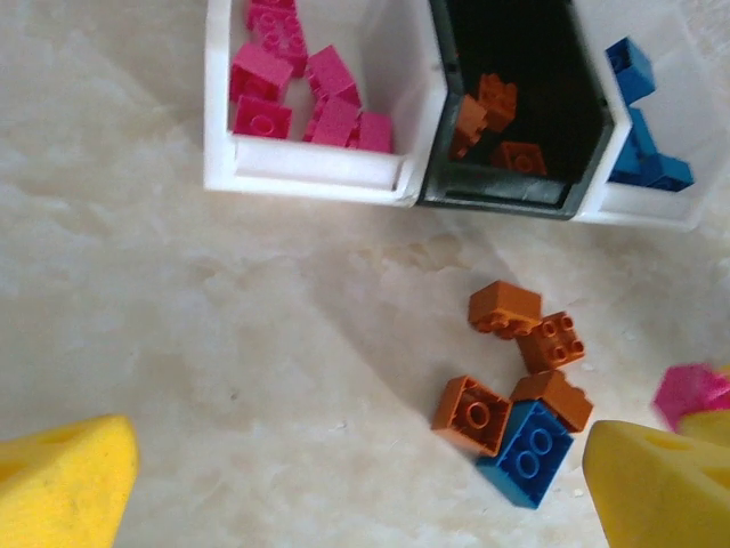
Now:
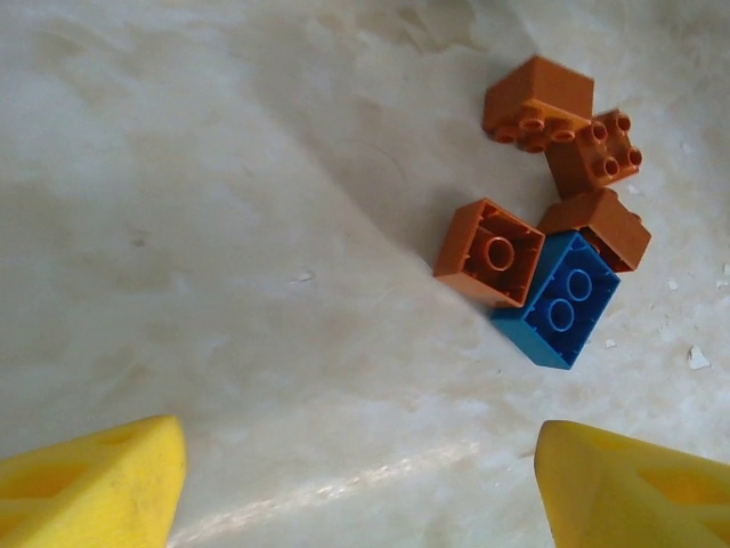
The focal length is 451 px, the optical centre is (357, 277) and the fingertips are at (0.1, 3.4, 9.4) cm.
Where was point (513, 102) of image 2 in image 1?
[486, 308]
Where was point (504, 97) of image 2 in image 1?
[481, 303]
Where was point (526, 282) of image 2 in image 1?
[498, 437]
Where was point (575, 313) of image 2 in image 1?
[539, 463]
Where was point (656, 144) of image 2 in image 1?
[604, 332]
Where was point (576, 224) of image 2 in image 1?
[535, 395]
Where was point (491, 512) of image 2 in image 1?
out of view
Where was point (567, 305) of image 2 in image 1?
[532, 456]
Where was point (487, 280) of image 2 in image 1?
[470, 434]
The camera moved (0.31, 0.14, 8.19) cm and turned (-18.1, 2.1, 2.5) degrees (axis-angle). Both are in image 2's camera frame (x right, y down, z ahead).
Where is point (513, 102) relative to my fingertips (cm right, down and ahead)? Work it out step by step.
Match in image 1: (486, 308)
Lens distortion: small
With the camera's turn undone = (486, 308) rotated by (18.1, -2.1, -2.5) degrees = (470, 158)
Shift in y = 158 − 102 = 56 px
Pixels from centre = 158 − 277 = -119 px
Depth = (focal length × move down − pixels from centre × move ahead) ÷ shift = (451 × 0.14 − (-119) × 8.19) ÷ 56 = (63.14 − (-974.61)) ÷ 56 = 1037.75 ÷ 56 = 18.5 cm
Right of the camera = (x − centre x) × depth ÷ focal length = (513 − 357) × 18.5 ÷ 451 = 6.4 cm
Down from the camera = (y − centre y) × depth ÷ focal length = (102 − 277) × 18.5 ÷ 451 = -7.2 cm
Offset = (right, down, depth) − fingertips = (6.4, -7.2, 18.5) − (0.1, 3.4, 9.4) = (6.3, -10.6, 9.1) cm
Would the fingertips close on that exact spot? no
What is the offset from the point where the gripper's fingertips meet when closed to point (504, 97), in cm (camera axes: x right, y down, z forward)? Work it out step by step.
Match in image 1: (481, 303)
Lens distortion: small
With the camera's turn undone = (481, 303) rotated by (18.1, -2.1, -2.5) degrees = (465, 153)
Shift in y = 153 − 97 = 56 px
Pixels from centre = 153 − 277 = -124 px
Depth = (focal length × move down − pixels from centre × move ahead) ÷ shift = (451 × 0.14 − (-124) × 8.19) ÷ 56 = (63.14 − (-1015.56)) ÷ 56 = 1078.7 ÷ 56 = 19.3 cm
Right of the camera = (x − centre x) × depth ÷ focal length = (504 − 357) × 19.3 ÷ 451 = 6.3 cm
Down from the camera = (y − centre y) × depth ÷ focal length = (97 − 277) × 19.3 ÷ 451 = -7.7 cm
Offset = (right, down, depth) − fingertips = (6.3, -7.7, 19.3) − (0.1, 3.4, 9.4) = (6.2, -11.1, 9.9) cm
Would the fingertips close on that exact spot? no
